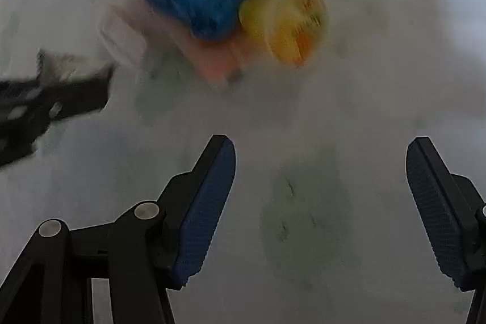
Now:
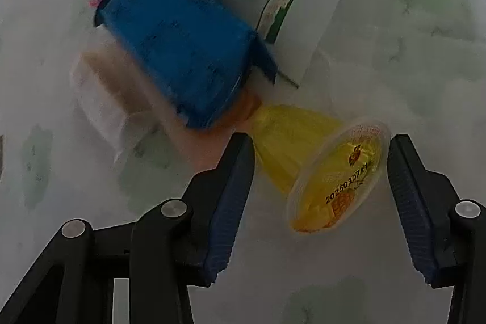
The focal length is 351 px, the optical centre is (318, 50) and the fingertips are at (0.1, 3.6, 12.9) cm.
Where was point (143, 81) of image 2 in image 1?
[163, 17]
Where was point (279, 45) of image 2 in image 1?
out of view
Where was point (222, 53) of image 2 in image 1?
out of view
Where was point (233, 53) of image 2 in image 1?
out of view
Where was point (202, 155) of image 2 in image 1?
[211, 65]
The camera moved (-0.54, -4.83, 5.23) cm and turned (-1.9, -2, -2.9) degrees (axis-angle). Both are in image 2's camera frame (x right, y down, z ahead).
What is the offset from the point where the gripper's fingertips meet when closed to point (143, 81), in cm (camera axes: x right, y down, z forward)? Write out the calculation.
In image 1: (163, 17)
Lens distortion: too large to triangulate
Depth ~ 15.8 cm
Right of the camera ~ -8.7 cm
Down from the camera ~ 1.5 cm
Offset = (right, down, depth) - fingertips = (-8.7, 1.5, 15.8) - (0.1, 3.6, 12.9) = (-8.8, -2.1, 2.9) cm
Is that point where the fingertips would close? no
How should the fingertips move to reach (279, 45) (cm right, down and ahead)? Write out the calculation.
In image 1: out of view, so can't triangulate
Depth ~ 14.7 cm
Right of the camera = (x - centre x) * depth / focal length = (279 - 318) * 14.7 / 351 = -1.6 cm
Down from the camera = (y - centre y) * depth / focal length = (45 - 50) * 14.7 / 351 = -0.2 cm
Offset = (right, down, depth) - fingertips = (-1.6, -0.2, 14.7) - (0.1, 3.6, 12.9) = (-1.7, -3.8, 1.8) cm
Is that point where the fingertips would close? no
